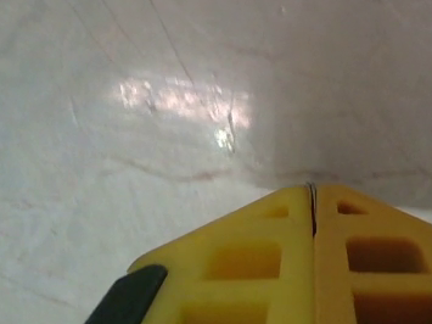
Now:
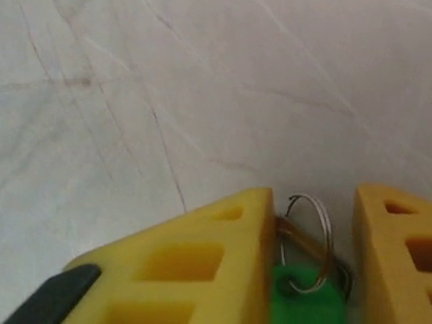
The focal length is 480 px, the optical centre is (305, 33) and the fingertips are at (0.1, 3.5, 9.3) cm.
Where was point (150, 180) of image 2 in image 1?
[154, 64]
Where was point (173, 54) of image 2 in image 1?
out of view
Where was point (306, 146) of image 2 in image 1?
[326, 33]
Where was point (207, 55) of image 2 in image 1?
out of view
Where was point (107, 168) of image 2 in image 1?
[104, 51]
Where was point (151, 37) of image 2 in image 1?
out of view
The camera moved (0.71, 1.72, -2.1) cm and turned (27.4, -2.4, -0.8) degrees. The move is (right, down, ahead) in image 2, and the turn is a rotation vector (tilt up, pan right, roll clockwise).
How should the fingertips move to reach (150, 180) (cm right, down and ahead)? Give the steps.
Match in image 1: (154, 64)
Lens distortion: small
Without the rotation = (154, 64) rotated by (-27.4, 2.4, 0.8) degrees = (151, 318)
Parallax in y = 318 - 180 = 138 px
Pixels from centre = 318 - 33 = 285 px
Depth = (focal length * move down - pixels from centre * move ahead) / parallax = (480 * 1.72 - 285 * (-2.1)) / 138 = (825.6 - (-598.5)) / 138 = 1424.1 / 138 = 10.3 cm
Right of the camera = (x - centre x) * depth / focal length = (150 - 305) * 10.3 / 480 = -3.3 cm
Down from the camera = (y - centre y) * depth / focal length = (180 - 33) * 10.3 / 480 = 3.2 cm
From the fingertips = (right, down, depth) - fingertips = (-3.3, 3.2, 10.3) - (0.1, 3.5, 9.3) = (-3.4, -0.3, 1.0) cm
Would closing now pinch that exact spot? maybe
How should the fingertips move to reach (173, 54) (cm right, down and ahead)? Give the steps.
Match in image 1: out of view, so can't triangulate
Estimated depth ≈ 10.8 cm
Right of the camera = (x - centre x) * depth / focal length = (173 - 305) * 10.8 / 480 = -3.0 cm
Down from the camera = (y - centre y) * depth / focal length = (54 - 33) * 10.8 / 480 = 0.5 cm
From the fingertips = (right, down, depth) - fingertips = (-3.0, 0.5, 10.8) - (0.1, 3.5, 9.3) = (-3.1, -3.0, 1.5) cm
Would closing now pinch that exact spot? no
